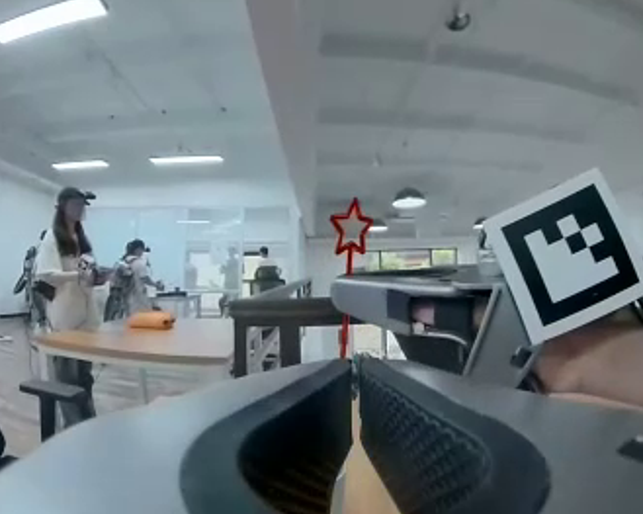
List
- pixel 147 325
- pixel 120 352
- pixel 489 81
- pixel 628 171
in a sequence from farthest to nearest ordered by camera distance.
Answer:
1. pixel 628 171
2. pixel 489 81
3. pixel 147 325
4. pixel 120 352

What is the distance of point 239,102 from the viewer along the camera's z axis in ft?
14.217

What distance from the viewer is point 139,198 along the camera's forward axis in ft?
18.831

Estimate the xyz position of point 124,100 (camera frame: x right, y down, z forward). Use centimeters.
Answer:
(-331.9, -241.6, 400.7)

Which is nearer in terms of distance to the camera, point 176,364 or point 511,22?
point 176,364

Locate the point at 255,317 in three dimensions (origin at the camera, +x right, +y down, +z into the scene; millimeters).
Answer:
(-197, 181, 882)

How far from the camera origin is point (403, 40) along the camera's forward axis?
2893 millimetres

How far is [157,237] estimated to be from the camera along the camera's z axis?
5.700 metres

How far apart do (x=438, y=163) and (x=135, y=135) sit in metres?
6.414

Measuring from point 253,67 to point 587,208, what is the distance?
4.339 meters

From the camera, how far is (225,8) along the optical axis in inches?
96.65

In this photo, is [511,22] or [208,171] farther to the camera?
[208,171]

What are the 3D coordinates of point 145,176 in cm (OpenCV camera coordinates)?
(-380.9, -160.1, 578.3)

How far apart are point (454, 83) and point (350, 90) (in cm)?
156.9

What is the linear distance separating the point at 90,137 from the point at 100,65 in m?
2.611

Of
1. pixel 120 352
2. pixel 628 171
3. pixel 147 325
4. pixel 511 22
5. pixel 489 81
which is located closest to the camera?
pixel 120 352

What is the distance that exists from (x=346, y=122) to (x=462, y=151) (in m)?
2.604

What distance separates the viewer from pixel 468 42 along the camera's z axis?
2780 mm

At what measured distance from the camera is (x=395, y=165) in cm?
606.8

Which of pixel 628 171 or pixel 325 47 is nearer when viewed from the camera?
pixel 325 47

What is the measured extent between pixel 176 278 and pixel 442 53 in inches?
233.27

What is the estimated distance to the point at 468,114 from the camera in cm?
436.1

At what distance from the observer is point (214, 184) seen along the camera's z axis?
5855 mm
